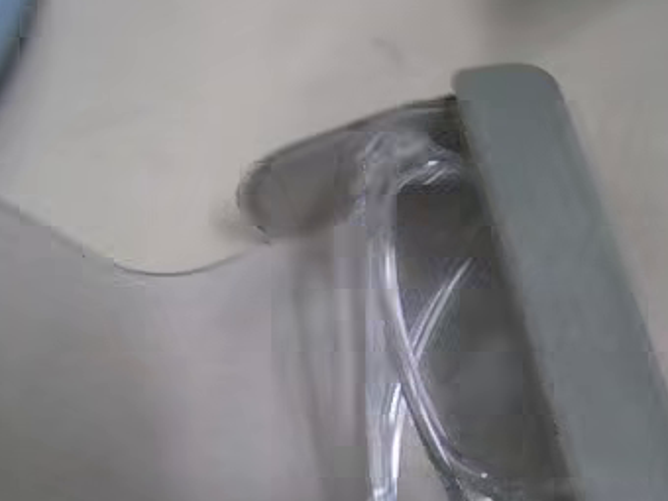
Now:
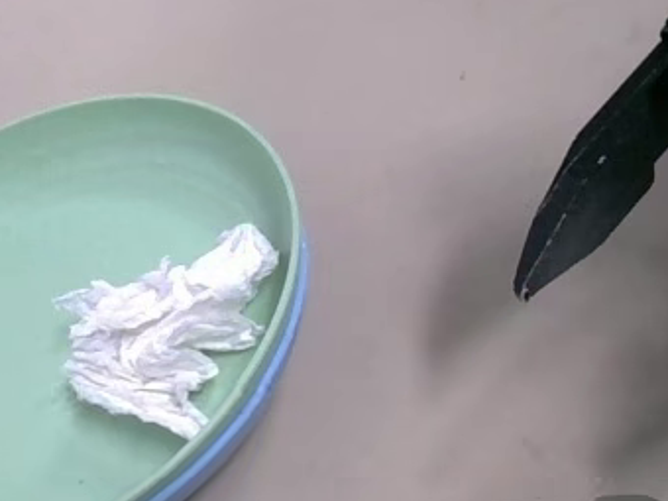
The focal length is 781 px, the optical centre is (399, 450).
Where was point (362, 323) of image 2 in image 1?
out of view
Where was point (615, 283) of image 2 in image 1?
out of view
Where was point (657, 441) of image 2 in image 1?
[557, 25]
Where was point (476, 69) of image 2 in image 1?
out of view
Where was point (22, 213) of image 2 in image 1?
out of view
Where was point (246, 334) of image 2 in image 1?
out of view
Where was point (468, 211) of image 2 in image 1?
out of view
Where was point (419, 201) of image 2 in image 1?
out of view
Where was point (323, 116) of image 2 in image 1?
out of view
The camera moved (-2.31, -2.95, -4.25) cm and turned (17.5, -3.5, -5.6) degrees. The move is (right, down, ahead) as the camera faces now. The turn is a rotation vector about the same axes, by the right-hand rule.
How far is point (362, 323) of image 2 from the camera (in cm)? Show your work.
In image 1: out of view, so can't triangulate
Depth by eye ≈ 25.5 cm
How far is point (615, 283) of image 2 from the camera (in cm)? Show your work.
In image 1: out of view, so can't triangulate
Depth by eye ≈ 24.2 cm
